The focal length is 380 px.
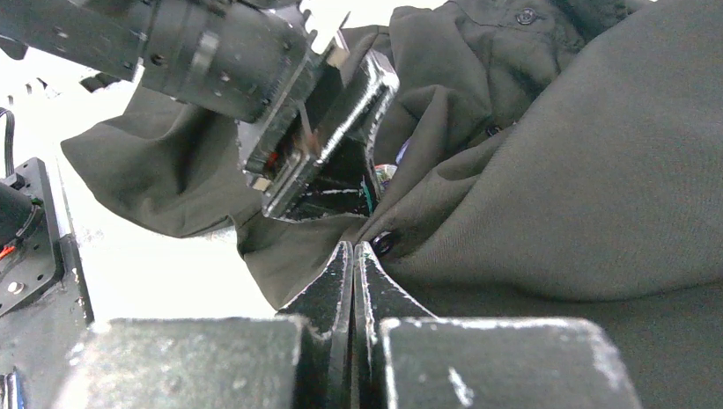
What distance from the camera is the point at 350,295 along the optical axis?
0.09 m

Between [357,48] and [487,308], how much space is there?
0.811 feet

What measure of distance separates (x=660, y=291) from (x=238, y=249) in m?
0.26

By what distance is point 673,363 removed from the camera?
0.18 meters

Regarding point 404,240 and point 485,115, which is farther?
point 485,115

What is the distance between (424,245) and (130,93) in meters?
0.45

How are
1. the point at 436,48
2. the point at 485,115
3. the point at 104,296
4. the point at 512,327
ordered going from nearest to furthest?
the point at 512,327 < the point at 485,115 < the point at 436,48 < the point at 104,296

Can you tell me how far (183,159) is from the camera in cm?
34.6

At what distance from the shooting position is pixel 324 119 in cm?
18.4

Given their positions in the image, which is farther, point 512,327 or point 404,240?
point 404,240

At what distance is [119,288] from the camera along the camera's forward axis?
0.31 m

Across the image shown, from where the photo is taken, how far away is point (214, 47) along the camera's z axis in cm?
16.1

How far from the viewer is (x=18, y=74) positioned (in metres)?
0.55

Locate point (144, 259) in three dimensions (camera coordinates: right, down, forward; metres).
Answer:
(-0.183, 0.047, 0.319)

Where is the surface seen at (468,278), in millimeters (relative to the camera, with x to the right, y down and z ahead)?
(53, 36, 188)

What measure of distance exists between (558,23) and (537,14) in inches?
0.64

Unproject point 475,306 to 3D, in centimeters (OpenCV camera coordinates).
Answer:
(6.2, 5.5, 20.4)

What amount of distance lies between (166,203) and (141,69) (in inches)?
7.87

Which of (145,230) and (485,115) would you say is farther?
(145,230)

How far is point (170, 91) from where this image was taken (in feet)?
0.56

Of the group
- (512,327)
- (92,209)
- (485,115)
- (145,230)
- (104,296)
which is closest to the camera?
(512,327)

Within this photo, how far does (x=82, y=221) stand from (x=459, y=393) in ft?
1.44

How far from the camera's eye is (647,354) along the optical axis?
0.19m
